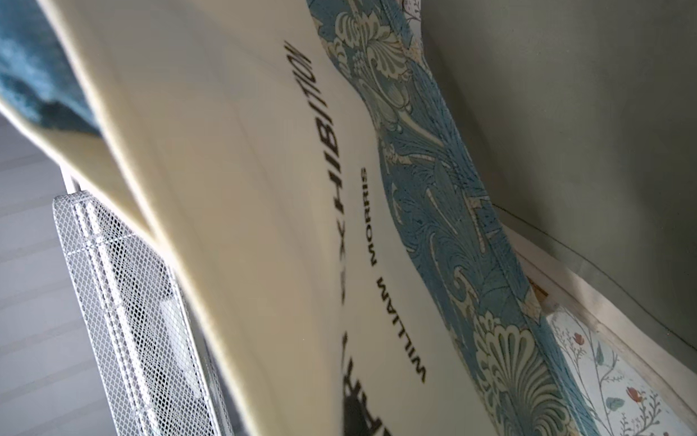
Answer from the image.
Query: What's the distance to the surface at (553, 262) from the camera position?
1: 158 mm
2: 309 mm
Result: 2: 309 mm
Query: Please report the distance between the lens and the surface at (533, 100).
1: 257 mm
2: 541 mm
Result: 1: 257 mm
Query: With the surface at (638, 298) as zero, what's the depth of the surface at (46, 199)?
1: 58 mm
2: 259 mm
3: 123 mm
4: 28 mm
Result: 2: 259 mm
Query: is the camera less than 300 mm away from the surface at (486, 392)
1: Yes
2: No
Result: 1: Yes
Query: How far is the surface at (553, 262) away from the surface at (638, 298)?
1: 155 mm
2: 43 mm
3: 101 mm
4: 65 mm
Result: 4: 65 mm
